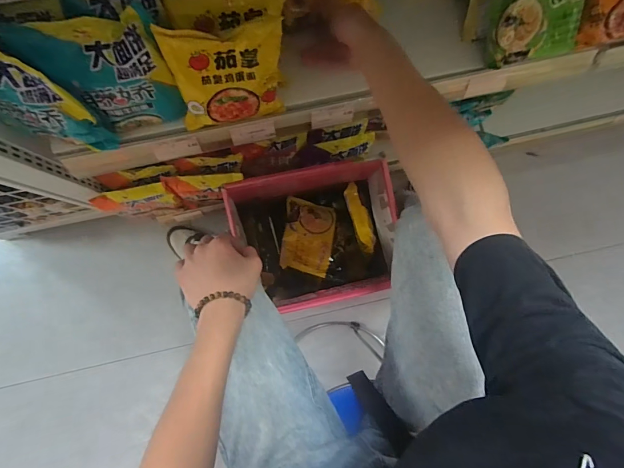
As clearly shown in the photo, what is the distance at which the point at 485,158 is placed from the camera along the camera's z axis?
341mm

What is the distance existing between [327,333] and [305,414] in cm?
54.3

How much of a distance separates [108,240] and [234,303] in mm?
701

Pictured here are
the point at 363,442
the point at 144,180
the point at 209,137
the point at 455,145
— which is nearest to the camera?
the point at 455,145

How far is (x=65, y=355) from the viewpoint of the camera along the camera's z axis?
3.256 feet

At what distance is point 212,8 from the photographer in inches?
17.10

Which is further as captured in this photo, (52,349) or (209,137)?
(52,349)

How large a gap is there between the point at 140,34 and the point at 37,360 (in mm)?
987

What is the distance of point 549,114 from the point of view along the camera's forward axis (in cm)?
145.1

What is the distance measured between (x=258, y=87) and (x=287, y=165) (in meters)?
0.377

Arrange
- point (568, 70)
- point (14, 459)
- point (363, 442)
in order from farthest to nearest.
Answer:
point (568, 70) > point (14, 459) > point (363, 442)

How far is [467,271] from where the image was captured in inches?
12.10

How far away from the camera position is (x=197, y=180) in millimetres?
752

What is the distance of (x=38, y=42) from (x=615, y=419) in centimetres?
58.9

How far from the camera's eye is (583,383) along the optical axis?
0.727 ft

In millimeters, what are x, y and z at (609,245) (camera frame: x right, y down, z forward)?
(986, 38, 1213)

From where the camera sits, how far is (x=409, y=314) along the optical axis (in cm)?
52.3

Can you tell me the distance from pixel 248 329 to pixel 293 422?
135 mm

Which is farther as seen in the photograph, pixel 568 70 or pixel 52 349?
pixel 568 70

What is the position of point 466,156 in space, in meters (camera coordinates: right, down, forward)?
(0.144, -0.072, 0.340)

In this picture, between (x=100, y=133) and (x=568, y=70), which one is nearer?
(x=100, y=133)

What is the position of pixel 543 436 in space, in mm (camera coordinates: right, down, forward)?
(143, 125, 224)

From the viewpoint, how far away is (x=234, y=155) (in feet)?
2.498
